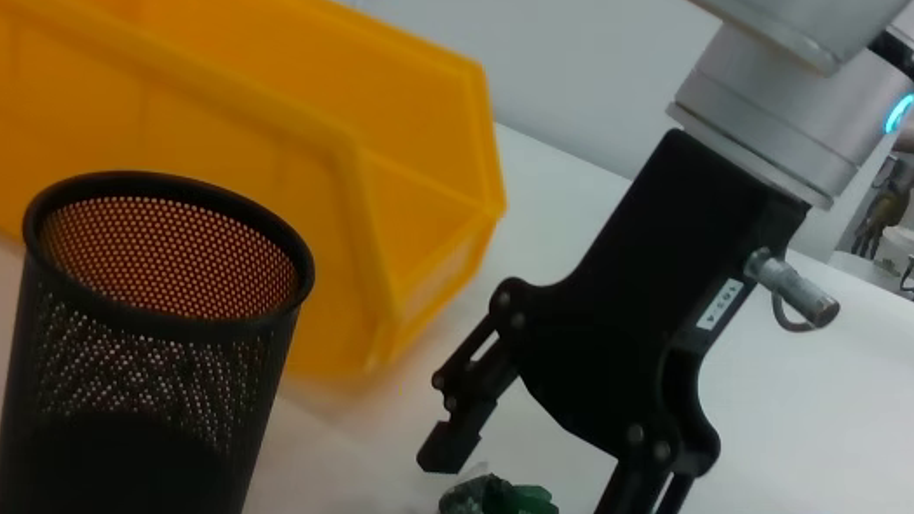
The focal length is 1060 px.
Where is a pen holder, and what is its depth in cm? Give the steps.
Position in the image: (150, 378)
Opposite edges: (7, 369), (273, 401)
Size in pixels = √((273 - 7)² + (401 - 369)²) = 268 px
Physical size ≈ 7.6 cm
Depth = focal length × physical size / size in pixels = 1060 × 7.6 / 268 = 30.1 cm
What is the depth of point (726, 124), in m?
0.291
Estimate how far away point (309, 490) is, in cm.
38.7
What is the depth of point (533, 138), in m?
0.828
